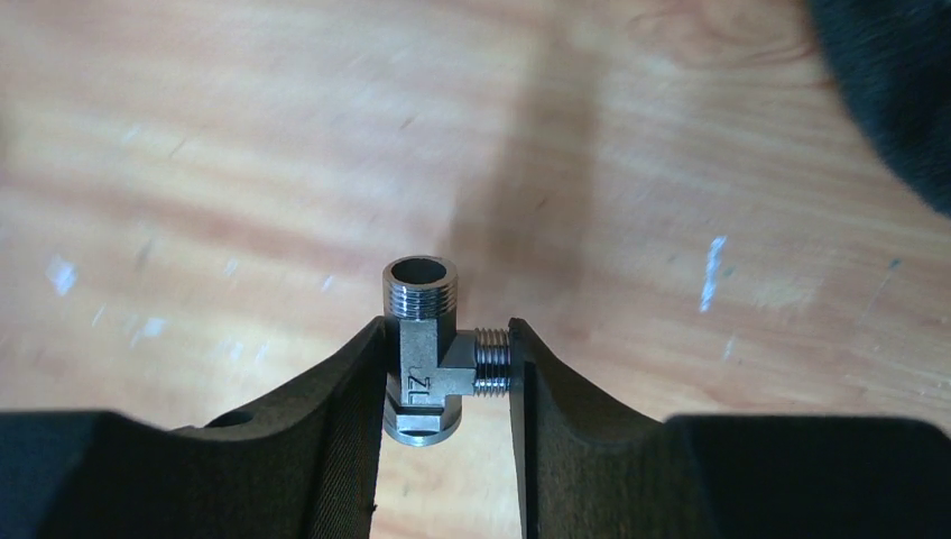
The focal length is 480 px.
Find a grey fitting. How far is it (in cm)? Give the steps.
Position in the image: (453, 362)
Edge pixels: (445, 259), (447, 437)
Size in the image = √((447 − 445)² + (437 − 259)²) = 178 px
Physical size ≈ 5.2 cm
Depth = focal length × physical size ÷ size in the image = 480 × 5.2 ÷ 178 = 14.0 cm
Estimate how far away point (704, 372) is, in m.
0.17
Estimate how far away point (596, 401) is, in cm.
8.5
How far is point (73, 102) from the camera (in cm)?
16.3
